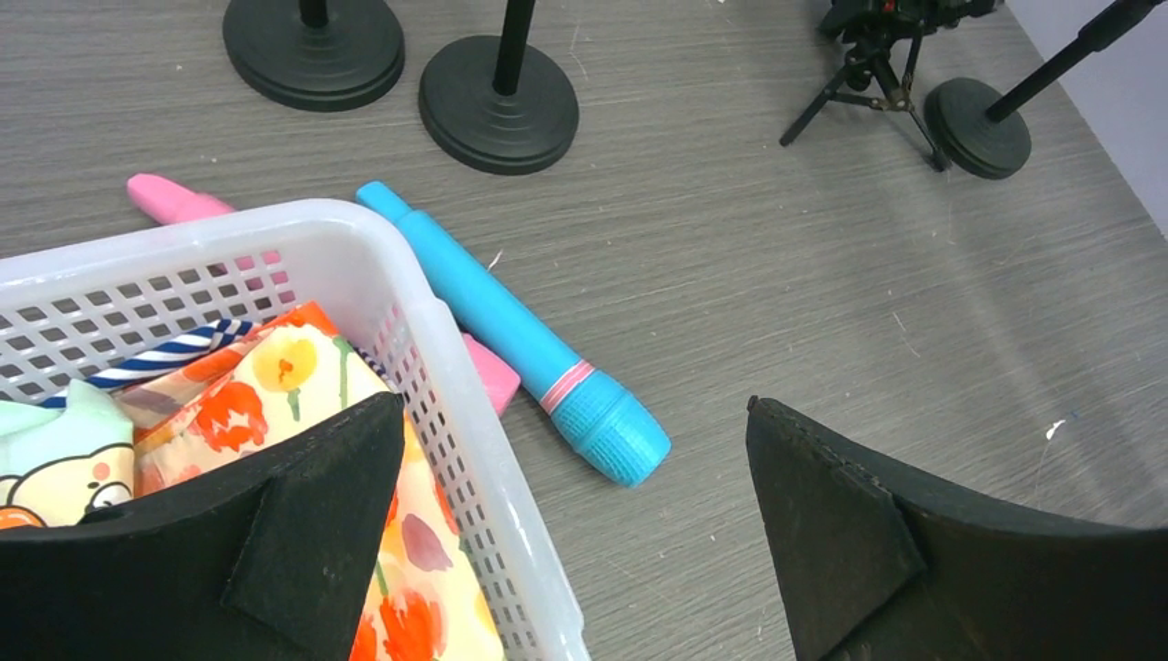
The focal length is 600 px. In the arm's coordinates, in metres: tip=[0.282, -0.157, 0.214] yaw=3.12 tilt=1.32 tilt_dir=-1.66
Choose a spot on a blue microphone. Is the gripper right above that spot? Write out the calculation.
Blue microphone: pixel (503, 324)
Going straight down, the gripper lands at: (512, 477)
Error right in the image ≈ 0.002 m
Error up in the image ≈ 0.098 m
Image right, in the arm's axes = (cos(yaw), sin(yaw)) = (cos(3.12), sin(3.12)) = (-1.000, 0.022)
Image up, in the arm's axes = (-sin(yaw), cos(yaw)) = (-0.022, -1.000)
Move = error right × image right + error up × image up = 0.002 × (-1.000, 0.022) + 0.098 × (-0.022, -1.000) = (-0.004, -0.098) m
Target = tip + move = (0.282, -0.157) + (-0.004, -0.098) = (0.278, -0.255) m
Distance to move = √((-0.004)² + (-0.098)²) = 0.098 m
Lined up (within 0.02 m)? 0.098 ≥ 0.02, so no
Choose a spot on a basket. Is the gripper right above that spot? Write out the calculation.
Basket: pixel (415, 295)
Going straight down, the gripper lands at: (512, 477)
Error right in the image ≈ -0.045 m
Error up in the image ≈ 0.072 m
Image right, in the arm's axes = (cos(yaw), sin(yaw)) = (cos(3.12), sin(3.12)) = (-1.000, 0.022)
Image up, in the arm's axes = (-sin(yaw), cos(yaw)) = (-0.022, -1.000)
Move = error right × image right + error up × image up = -0.045 × (-1.000, 0.022) + 0.072 × (-0.022, -1.000) = (0.043, -0.073) m
Target = tip + move = (0.282, -0.157) + (0.043, -0.073) = (0.325, -0.230) m
Distance to move = √(0.043² + (-0.073)²) = 0.085 m
Lined up (within 0.02 m)? 0.085 ≥ 0.02, so no
